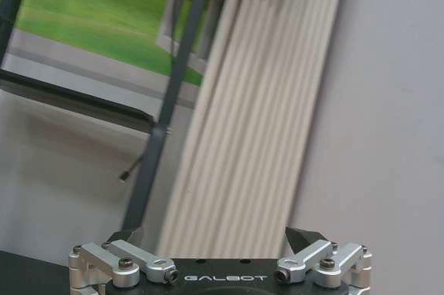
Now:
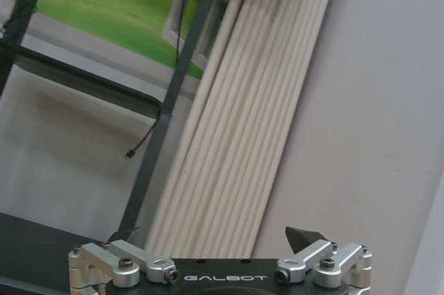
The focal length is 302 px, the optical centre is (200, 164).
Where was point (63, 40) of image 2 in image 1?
[49, 58]
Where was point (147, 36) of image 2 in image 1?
[140, 44]
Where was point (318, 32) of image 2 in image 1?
[332, 20]
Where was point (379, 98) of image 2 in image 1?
[417, 86]
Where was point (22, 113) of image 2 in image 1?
[11, 140]
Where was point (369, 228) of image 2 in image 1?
[423, 257]
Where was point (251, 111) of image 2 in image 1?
[261, 116]
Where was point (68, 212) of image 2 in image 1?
[66, 244]
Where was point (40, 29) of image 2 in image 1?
[23, 48]
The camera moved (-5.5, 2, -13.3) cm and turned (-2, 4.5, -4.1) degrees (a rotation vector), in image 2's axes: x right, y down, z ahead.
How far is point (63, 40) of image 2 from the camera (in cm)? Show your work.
Match in image 1: (49, 58)
Lens distortion: small
With the camera's turn undone = (49, 58) rotated by (2, -4.5, 4.1) degrees = (25, 29)
Shift in x = 25 - 63 = -38 px
Pixels from centre = 25 - 200 = -175 px
Depth = (focal length * move right - pixels from centre * move ahead) / shift = (302 * (-5.5) - (-175) * (-13.3)) / (-38) = (-1661 - 2327.5) / (-38) = -3988.5 / (-38) = 105.0 cm
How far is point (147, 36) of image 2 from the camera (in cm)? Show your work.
Match in image 1: (140, 44)
Lens distortion: small
With the camera's turn undone = (140, 44) rotated by (2, -4.5, 4.1) degrees = (123, 24)
Shift in x = 123 - 147 = -24 px
Pixels from centre = 123 - 200 = -77 px
Depth = (focal length * move right - pixels from centre * move ahead) / shift = (302 * (-5.5) - (-77) * (-13.3)) / (-24) = (-1661 - 1024.1) / (-24) = -2685.1 / (-24) = 111.9 cm
